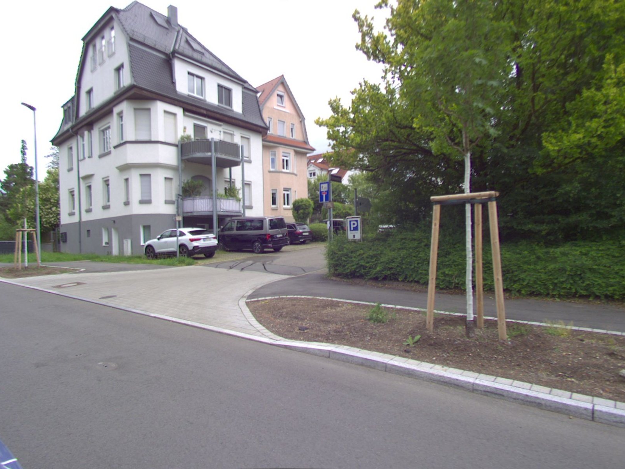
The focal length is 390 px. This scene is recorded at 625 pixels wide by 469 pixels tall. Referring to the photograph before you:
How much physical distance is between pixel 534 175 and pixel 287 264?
32.4 ft

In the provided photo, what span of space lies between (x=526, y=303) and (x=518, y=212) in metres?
3.14

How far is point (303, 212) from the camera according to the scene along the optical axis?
2839cm

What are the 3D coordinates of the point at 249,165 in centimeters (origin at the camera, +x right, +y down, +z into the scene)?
(-471, -501, 2876)

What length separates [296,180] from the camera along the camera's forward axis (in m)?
38.5

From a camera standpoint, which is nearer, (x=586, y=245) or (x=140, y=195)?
(x=586, y=245)

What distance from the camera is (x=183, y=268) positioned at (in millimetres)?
15587

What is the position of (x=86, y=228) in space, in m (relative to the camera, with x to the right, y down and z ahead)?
(-15.97, -0.45, 26.48)

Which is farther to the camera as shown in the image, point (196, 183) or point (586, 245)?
point (196, 183)

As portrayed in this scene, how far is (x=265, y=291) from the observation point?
9.35 metres

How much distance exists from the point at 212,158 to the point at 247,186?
21.7 feet

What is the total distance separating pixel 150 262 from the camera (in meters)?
17.7

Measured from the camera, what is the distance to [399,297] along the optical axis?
8.04 metres

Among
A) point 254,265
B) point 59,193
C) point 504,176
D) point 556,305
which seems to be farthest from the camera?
point 59,193

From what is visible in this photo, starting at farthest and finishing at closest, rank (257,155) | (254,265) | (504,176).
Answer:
(257,155) → (254,265) → (504,176)

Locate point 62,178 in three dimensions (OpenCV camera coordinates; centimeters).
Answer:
(-2010, -435, 3000)

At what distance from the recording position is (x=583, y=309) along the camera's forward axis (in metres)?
6.68

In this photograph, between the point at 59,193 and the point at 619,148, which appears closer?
the point at 619,148

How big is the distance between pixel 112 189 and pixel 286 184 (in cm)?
1661

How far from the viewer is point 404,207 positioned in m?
12.0

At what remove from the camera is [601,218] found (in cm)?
854

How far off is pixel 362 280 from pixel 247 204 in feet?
64.0

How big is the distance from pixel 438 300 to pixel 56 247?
110ft
